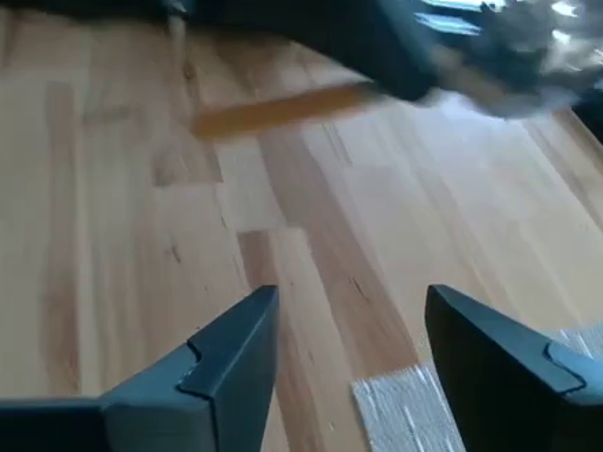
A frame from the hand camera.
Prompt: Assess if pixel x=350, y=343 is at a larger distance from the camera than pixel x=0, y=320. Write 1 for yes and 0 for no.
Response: 1

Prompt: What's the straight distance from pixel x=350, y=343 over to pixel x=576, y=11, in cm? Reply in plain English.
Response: Just about 18.6 cm.

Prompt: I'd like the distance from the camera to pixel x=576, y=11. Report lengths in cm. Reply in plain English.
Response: Pixel x=576, y=11 sits about 13.7 cm away.

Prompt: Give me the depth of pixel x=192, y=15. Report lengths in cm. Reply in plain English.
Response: I'd estimate 38.3 cm.

